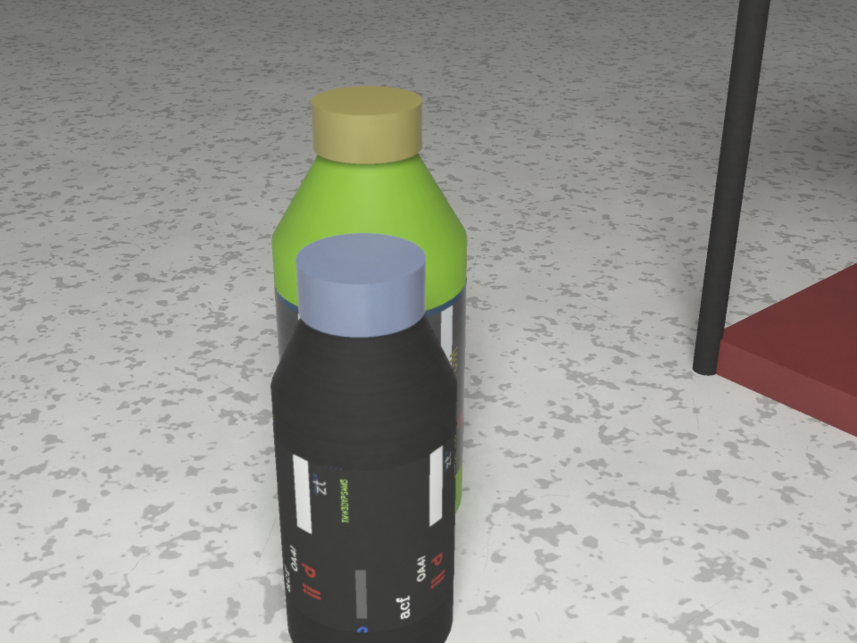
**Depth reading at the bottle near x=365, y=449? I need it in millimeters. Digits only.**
247

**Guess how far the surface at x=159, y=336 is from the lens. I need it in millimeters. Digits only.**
447

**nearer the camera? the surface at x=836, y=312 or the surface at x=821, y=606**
surface at x=821, y=606

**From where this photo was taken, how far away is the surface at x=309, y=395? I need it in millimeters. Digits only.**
248

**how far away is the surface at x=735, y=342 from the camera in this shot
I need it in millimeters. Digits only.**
412

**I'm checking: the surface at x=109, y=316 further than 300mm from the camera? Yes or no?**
Yes

